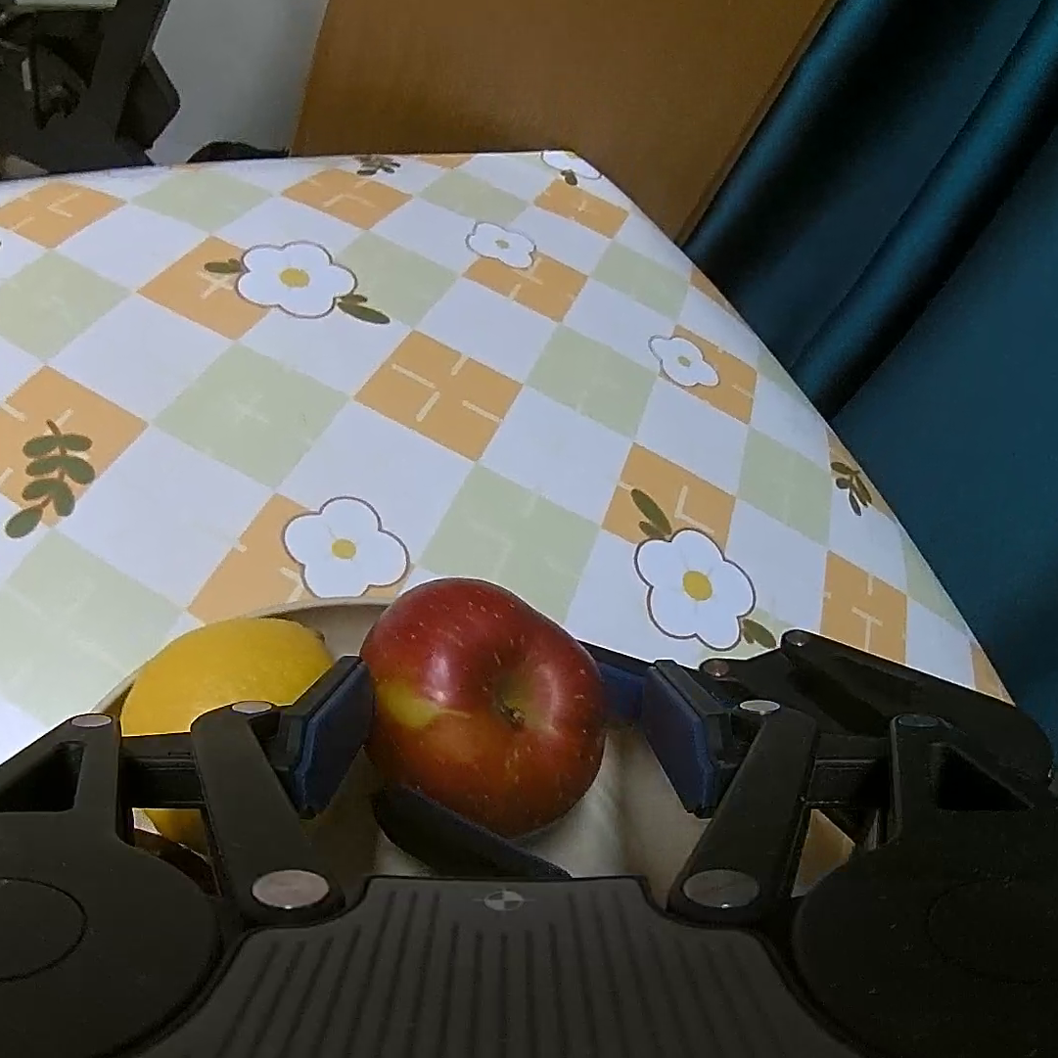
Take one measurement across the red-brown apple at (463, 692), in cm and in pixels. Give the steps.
Real size ≈ 6.0 cm
Edge pixels: (364, 644), (601, 760)
Apparent size = √((601 − 364)² + (760 − 644)²) = 264 px
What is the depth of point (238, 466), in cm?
24.1
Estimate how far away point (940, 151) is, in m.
0.389
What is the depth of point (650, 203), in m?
0.516
